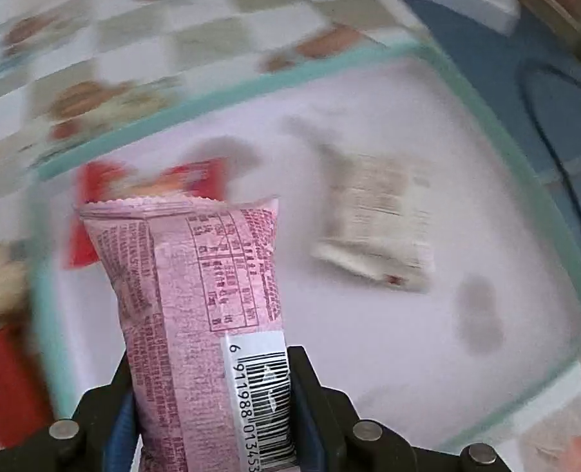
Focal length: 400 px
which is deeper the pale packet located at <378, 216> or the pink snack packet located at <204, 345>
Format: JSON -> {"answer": "pale packet"}
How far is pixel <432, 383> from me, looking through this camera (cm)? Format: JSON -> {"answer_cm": 19.4}
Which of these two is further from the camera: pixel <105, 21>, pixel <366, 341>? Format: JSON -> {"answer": "pixel <105, 21>"}
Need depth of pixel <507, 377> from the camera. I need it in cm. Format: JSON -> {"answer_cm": 19.5}
